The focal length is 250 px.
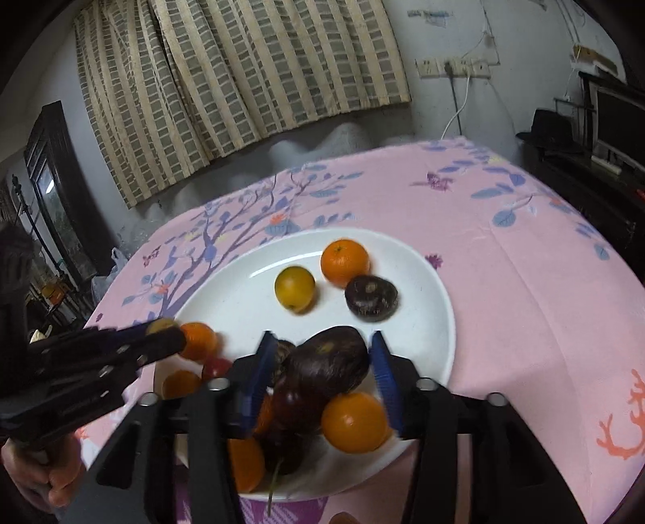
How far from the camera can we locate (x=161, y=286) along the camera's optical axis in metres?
0.364

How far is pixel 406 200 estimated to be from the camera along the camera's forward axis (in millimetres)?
328

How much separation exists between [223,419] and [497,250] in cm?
25.0

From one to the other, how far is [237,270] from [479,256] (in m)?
0.260

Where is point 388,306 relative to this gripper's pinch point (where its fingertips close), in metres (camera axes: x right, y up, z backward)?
(0.048, 0.012, -0.055)

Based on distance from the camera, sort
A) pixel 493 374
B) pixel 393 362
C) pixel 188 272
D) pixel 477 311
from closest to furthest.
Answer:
pixel 393 362 < pixel 493 374 < pixel 477 311 < pixel 188 272

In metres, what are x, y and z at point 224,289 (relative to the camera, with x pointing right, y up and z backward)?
(-0.114, -0.017, -0.268)

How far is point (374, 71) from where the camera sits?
0.621m

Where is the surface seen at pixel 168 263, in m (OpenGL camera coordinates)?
(-0.304, 0.022, -0.416)

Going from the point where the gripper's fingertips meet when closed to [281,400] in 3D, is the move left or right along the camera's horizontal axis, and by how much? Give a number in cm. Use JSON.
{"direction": "left", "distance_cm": 2.5}

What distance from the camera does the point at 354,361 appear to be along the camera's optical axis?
0.385ft

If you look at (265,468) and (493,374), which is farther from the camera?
(493,374)

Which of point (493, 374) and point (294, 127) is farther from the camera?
point (294, 127)

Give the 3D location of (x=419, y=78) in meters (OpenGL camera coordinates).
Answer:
(0.372, 0.767, -0.691)

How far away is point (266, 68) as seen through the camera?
0.627 m

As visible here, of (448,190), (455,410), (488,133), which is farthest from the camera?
(488,133)

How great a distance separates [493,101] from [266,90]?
0.937m

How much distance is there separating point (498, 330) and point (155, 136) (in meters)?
1.165

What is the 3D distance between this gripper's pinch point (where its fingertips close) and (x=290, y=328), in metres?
0.093

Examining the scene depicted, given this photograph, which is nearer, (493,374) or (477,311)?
(493,374)

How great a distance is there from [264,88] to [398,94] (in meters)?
0.491

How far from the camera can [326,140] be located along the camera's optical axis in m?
0.895

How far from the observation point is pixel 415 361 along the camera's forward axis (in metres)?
0.151

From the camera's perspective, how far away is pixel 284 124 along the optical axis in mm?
788

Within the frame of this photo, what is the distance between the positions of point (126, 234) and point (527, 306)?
1.781m

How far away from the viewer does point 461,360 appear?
0.473 feet

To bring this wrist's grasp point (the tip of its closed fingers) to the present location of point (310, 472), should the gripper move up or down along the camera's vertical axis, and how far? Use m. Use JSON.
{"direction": "down", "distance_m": 0.079}
